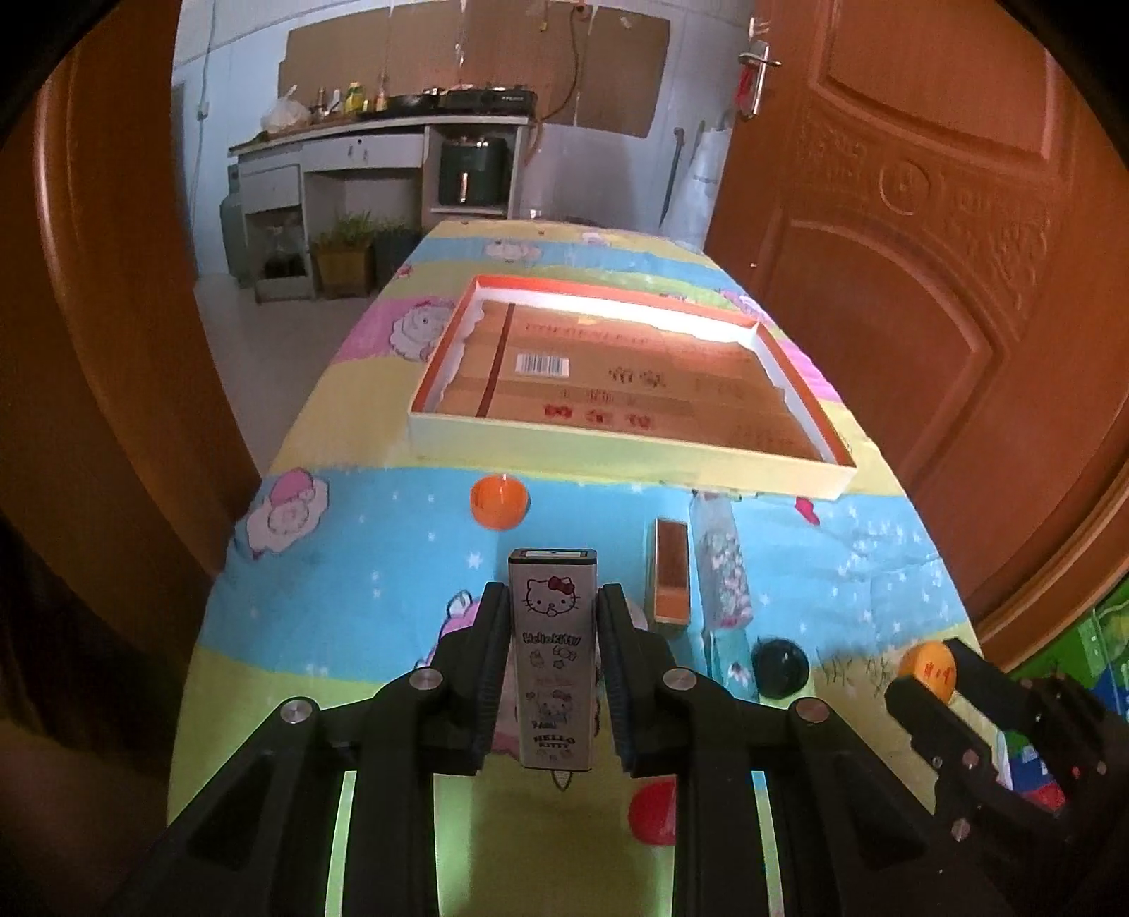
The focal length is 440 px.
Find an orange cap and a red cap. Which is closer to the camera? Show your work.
Orange cap: pixel (499, 501), depth ≈ 22.8 cm
Red cap: pixel (653, 812), depth ≈ 12.9 cm
Comparison: 12.9 < 22.8
Closer to the camera: red cap
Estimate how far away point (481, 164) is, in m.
1.28
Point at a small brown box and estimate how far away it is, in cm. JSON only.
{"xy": [671, 579], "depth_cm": 20.0}
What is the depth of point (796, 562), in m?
0.23
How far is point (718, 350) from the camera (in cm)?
40.5
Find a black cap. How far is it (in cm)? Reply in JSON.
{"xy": [780, 667], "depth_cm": 17.6}
